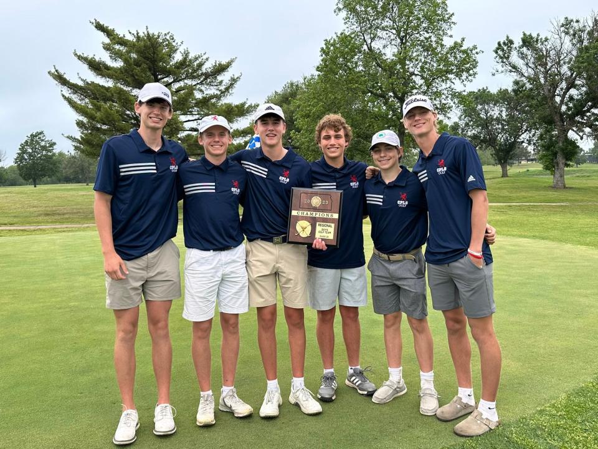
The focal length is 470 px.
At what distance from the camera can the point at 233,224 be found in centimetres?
351

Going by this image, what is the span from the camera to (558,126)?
36531 mm

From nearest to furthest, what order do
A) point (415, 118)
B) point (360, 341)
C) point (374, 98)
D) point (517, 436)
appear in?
point (517, 436) → point (415, 118) → point (360, 341) → point (374, 98)

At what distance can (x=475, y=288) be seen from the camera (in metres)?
3.17

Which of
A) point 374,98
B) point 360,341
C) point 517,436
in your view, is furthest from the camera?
point 374,98

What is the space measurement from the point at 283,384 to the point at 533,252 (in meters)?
7.36

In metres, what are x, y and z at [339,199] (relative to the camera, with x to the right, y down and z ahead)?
(0.31, -0.19, 3.54)

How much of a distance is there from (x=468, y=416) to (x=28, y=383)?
3.38 meters

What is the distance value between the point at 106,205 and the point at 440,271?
2.39m

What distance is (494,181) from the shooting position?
44.0 meters

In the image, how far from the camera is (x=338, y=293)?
13.0 feet

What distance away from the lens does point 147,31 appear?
1166 inches

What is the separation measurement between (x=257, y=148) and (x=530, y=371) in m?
2.92

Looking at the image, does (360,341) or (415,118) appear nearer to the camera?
(415,118)

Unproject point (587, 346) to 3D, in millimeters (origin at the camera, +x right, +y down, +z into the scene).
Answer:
(2698, 1140, 4359)

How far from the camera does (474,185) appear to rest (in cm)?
311

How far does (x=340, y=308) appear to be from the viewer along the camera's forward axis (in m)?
4.07

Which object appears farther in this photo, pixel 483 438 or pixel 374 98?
pixel 374 98

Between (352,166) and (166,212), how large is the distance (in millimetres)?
1575

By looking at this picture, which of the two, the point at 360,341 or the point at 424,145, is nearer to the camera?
the point at 424,145

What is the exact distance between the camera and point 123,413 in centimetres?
313

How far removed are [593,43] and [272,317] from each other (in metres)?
38.9

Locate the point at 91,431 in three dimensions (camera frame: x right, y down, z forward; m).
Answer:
(-1.36, 1.36, 3.06)
